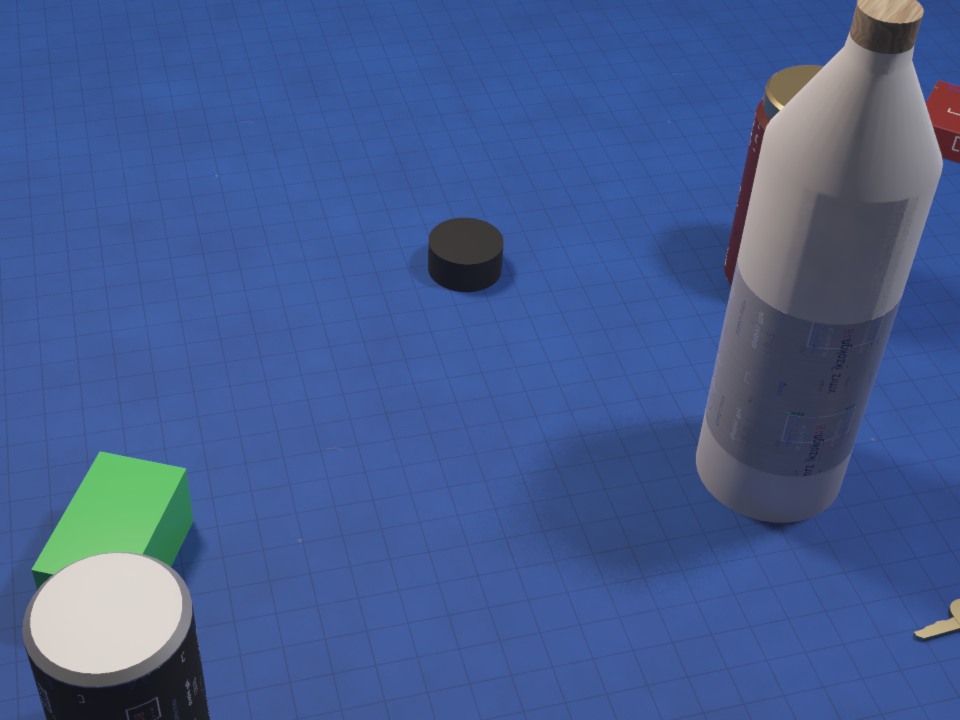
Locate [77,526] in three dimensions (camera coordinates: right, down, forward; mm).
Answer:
(-213, 88, 754)

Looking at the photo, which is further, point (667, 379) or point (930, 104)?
point (930, 104)

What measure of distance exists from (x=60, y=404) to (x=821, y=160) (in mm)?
483

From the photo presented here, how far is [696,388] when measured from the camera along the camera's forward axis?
3.001 ft

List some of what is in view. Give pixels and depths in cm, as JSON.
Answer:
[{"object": "cap", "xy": [465, 254], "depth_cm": 96.5}]

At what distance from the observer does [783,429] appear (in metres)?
0.783

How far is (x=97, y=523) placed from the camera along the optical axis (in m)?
0.756

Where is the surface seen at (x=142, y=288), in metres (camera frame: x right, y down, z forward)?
(-0.228, -0.048, 0.963)

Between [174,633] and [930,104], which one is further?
[930,104]

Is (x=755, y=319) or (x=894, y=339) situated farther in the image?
(x=894, y=339)

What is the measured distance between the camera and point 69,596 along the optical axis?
0.639 metres

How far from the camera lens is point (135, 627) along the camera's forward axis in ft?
2.062

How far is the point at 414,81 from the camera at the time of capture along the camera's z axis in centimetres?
116.6

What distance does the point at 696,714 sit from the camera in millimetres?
736

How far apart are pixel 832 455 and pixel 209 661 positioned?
36.0cm

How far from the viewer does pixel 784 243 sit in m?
0.710

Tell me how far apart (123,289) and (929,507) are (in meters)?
0.537
